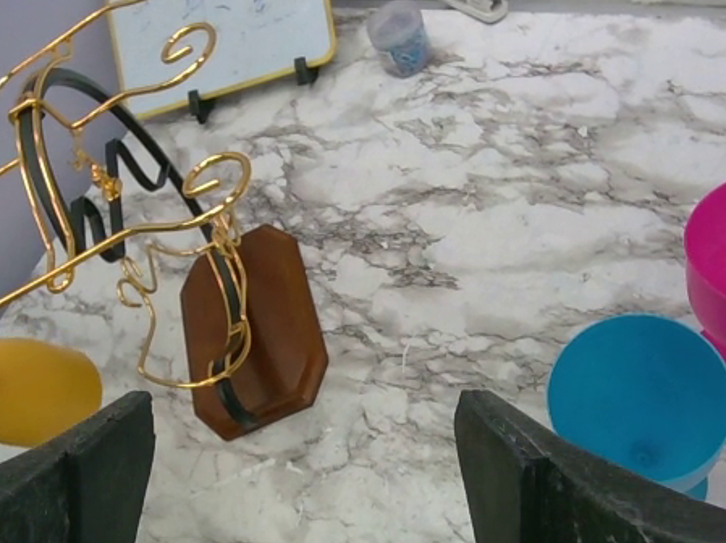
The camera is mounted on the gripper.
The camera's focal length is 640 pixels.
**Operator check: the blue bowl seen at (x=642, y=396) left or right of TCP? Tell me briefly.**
Right.

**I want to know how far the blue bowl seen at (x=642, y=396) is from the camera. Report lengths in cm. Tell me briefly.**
33.1 centimeters.

